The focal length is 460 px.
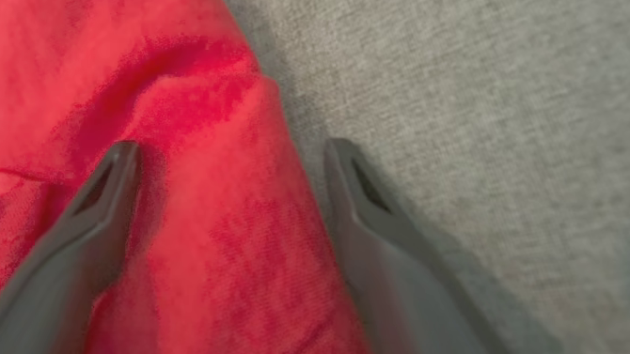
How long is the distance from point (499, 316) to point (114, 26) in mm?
93

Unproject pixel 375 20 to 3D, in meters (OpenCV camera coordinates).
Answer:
(0.013, -0.033, 0.100)

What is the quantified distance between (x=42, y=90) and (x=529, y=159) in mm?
99

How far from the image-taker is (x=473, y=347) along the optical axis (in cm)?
7.0

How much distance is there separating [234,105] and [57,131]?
41 mm

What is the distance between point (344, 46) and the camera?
103mm

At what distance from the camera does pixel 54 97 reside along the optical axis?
3.76 inches

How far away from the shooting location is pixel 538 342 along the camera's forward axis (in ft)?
0.28

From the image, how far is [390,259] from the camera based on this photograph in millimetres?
80

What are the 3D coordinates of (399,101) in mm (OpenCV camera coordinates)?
(16, -15, 97)

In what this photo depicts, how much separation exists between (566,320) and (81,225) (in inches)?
3.15

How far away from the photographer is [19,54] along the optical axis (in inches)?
3.72

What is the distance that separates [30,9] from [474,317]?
105 mm

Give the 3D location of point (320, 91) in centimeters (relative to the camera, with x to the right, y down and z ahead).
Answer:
(0.1, -1.9, 10.5)

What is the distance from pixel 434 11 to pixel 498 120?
0.03 metres

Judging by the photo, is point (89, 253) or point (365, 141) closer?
point (89, 253)

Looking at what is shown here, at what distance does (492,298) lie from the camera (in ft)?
0.29

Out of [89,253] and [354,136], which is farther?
[354,136]

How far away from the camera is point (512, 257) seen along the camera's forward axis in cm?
8.7

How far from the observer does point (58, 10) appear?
0.306ft
